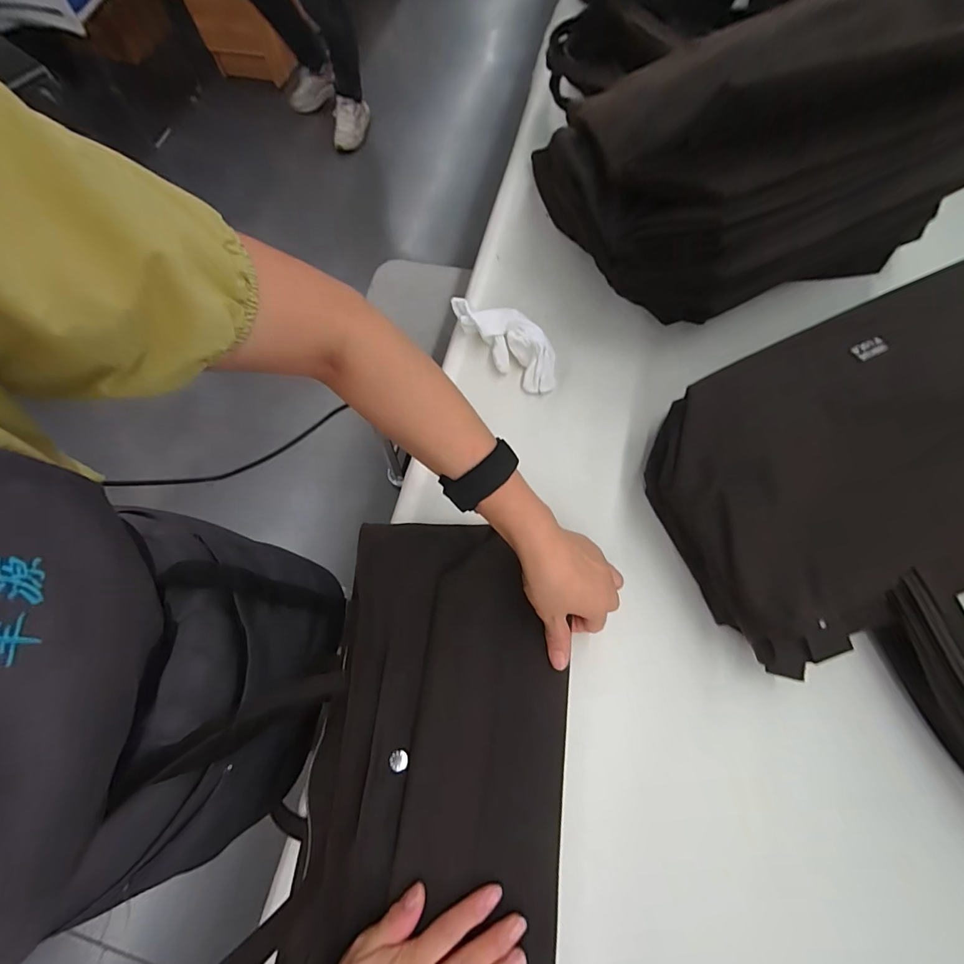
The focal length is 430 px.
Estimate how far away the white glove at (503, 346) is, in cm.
52.2
